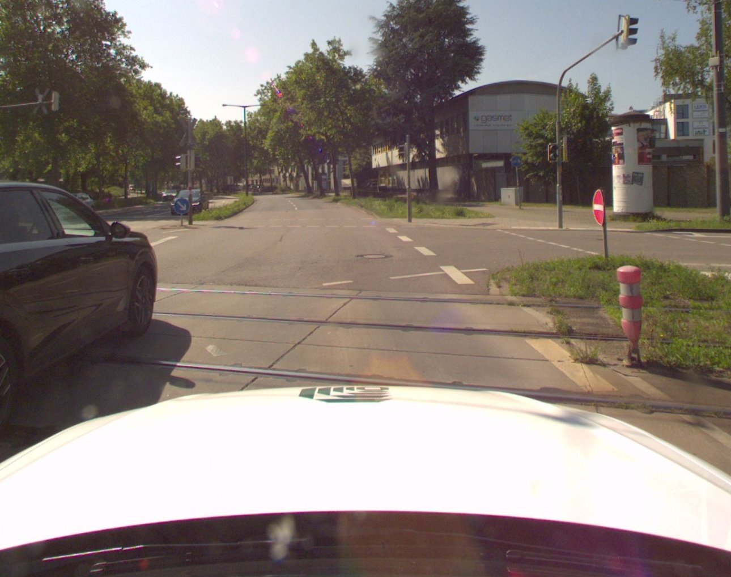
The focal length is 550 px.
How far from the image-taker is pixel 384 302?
7.35 metres

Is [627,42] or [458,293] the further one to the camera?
[627,42]

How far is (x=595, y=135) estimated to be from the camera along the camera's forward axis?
32066 millimetres

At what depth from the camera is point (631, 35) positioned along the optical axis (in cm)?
1402

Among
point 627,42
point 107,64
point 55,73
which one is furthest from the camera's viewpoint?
point 107,64

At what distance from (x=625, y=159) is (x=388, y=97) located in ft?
82.3

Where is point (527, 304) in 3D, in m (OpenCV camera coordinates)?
(1.98, 0.16, 7.09)

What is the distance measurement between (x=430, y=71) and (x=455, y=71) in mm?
1989

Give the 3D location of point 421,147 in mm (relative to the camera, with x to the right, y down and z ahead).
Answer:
(4290, -10854, 42217)

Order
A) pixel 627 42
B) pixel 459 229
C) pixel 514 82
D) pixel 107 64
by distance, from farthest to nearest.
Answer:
pixel 514 82 → pixel 107 64 → pixel 459 229 → pixel 627 42

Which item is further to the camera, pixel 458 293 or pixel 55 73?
pixel 55 73

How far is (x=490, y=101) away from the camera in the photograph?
43411 millimetres

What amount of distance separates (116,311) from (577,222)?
19.3 m

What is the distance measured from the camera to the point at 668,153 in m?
50.4

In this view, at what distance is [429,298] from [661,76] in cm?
2343

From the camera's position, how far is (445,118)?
43.3m

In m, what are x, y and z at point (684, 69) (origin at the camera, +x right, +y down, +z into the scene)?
(14.29, -9.67, 24.11)

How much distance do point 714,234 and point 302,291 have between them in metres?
13.1

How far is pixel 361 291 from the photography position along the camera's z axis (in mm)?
8147

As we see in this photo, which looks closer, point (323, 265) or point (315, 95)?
point (323, 265)

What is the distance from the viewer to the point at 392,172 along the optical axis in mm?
73446

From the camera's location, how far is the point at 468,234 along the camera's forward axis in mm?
16037

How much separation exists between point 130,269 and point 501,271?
5.90 meters
